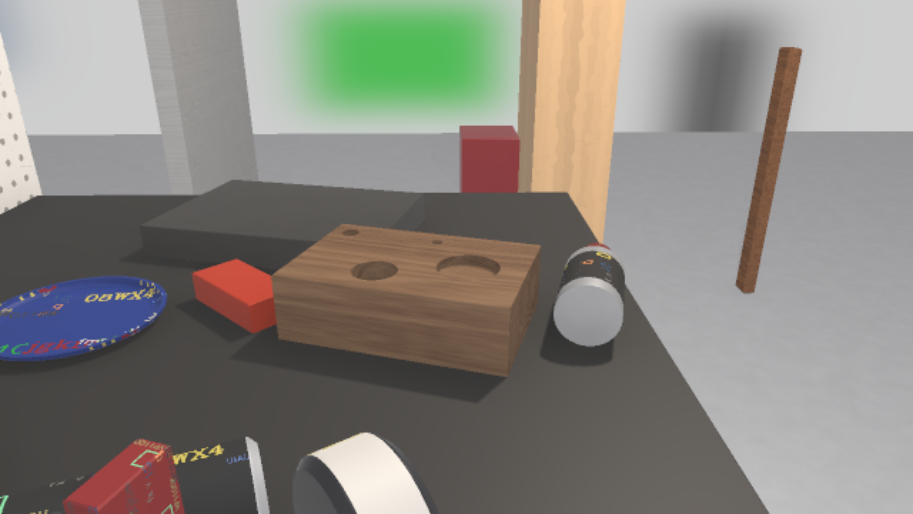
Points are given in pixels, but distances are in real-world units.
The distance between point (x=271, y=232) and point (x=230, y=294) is 124 mm.
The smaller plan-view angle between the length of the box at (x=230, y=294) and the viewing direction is 48 degrees.
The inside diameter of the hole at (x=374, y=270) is 36 mm.
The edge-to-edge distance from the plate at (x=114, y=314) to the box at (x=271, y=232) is 67 mm.
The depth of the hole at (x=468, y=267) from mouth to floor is 8 mm.
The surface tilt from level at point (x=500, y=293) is 0 degrees.
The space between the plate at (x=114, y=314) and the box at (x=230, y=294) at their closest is 23 mm.
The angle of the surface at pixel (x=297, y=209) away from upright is 90 degrees.
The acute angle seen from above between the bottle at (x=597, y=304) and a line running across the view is 75 degrees.
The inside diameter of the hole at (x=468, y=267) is 50 mm.
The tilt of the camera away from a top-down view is 67 degrees.
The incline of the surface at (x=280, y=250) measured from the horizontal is 90 degrees.
